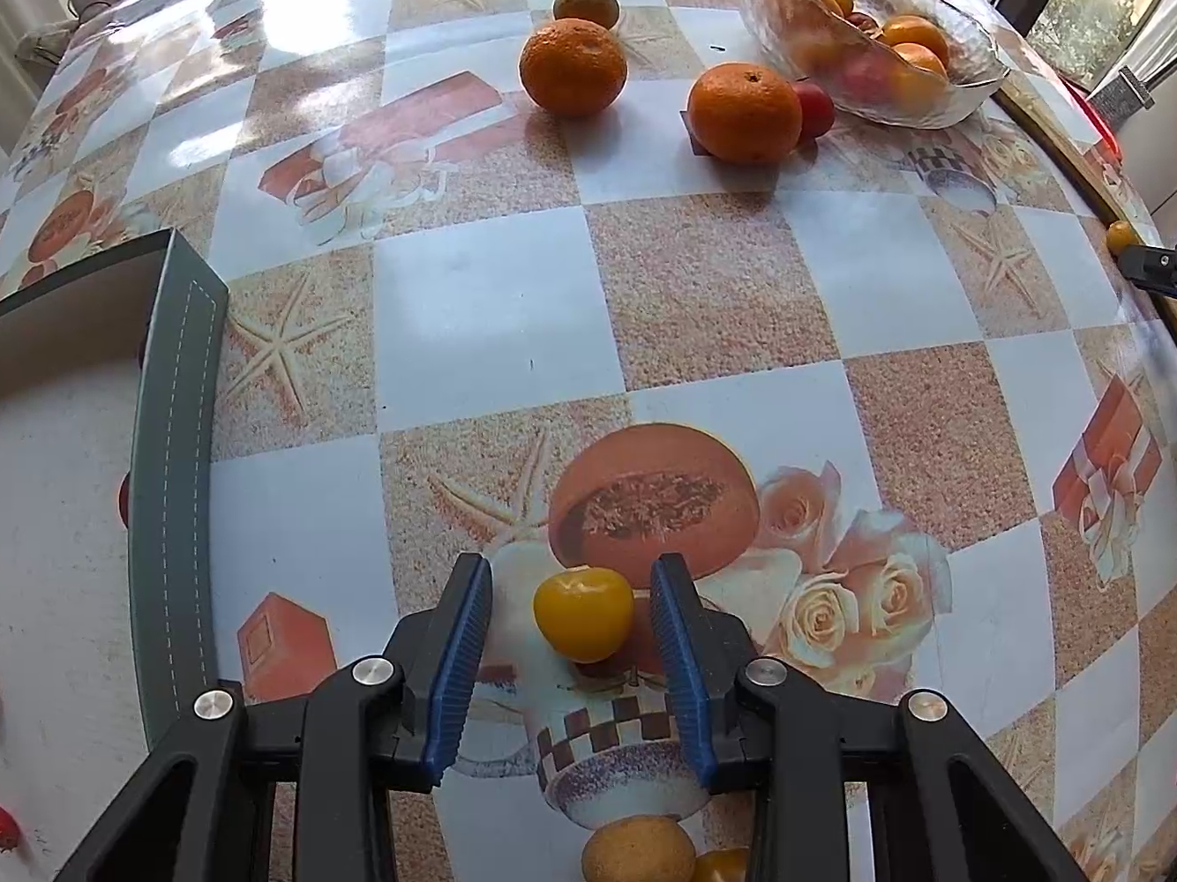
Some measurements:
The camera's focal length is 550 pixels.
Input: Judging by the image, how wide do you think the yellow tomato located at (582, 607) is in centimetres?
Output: 2.1 centimetres.
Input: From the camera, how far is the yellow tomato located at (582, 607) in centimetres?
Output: 11.0 centimetres.
